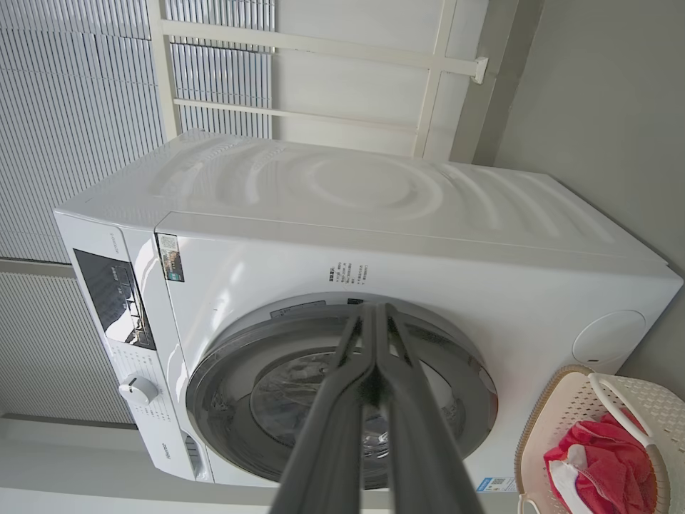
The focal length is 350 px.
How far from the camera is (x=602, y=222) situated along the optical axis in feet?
1.811

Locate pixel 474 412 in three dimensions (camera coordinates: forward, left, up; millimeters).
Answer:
(507, -195, -230)

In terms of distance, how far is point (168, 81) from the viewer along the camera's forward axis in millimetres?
1081

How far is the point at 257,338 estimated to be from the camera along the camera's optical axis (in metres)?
0.430

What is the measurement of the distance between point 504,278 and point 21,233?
74.42 inches

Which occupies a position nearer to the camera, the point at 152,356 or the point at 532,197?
the point at 152,356

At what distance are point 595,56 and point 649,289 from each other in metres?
0.487

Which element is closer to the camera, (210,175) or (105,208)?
(105,208)

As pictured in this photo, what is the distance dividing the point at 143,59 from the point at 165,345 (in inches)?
41.76

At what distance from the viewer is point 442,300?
443 millimetres

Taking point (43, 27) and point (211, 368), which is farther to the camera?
point (43, 27)

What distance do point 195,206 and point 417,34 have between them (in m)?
0.941

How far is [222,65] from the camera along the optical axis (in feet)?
3.705

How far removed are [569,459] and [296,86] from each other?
116.3cm

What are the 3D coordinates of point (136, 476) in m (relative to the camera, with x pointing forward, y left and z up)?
(1.813, 1.049, -1.119)

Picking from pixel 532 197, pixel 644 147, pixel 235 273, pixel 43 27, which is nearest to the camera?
pixel 235 273

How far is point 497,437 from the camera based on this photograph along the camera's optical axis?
60.1cm

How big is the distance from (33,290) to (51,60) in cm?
101.0

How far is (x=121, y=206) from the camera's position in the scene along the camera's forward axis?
450 millimetres

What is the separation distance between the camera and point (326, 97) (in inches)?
45.28

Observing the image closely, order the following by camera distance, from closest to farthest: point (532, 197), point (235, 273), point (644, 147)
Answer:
point (235, 273)
point (644, 147)
point (532, 197)

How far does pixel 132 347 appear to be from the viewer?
53.1 centimetres

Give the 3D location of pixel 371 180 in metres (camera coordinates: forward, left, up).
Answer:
(0.605, -0.050, 0.131)
